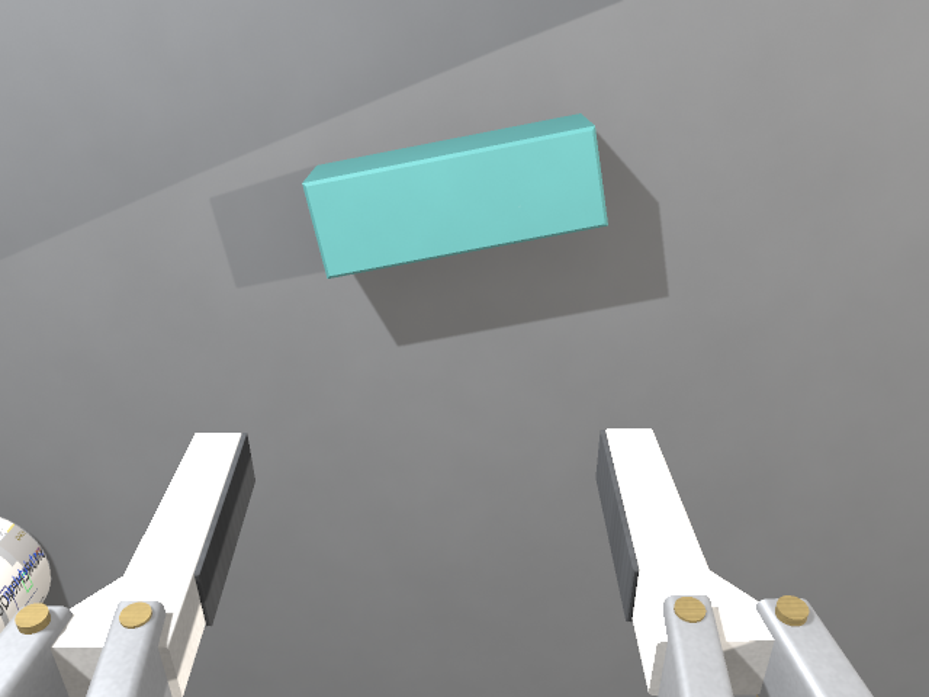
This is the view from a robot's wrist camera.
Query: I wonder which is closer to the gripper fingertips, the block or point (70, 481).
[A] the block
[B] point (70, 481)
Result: A
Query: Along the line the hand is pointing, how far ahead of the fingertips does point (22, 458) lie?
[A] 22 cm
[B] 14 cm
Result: A
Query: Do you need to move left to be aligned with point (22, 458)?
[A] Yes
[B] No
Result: A
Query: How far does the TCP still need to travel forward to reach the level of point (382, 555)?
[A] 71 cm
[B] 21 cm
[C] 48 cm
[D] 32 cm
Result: B
